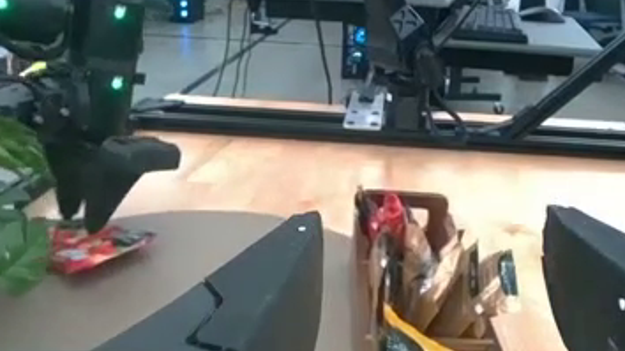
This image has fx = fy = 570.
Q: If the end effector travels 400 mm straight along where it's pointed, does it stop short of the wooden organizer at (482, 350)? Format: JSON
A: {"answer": false}
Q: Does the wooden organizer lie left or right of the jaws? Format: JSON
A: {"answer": "right"}
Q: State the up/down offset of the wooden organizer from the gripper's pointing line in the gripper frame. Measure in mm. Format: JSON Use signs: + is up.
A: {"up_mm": -166}
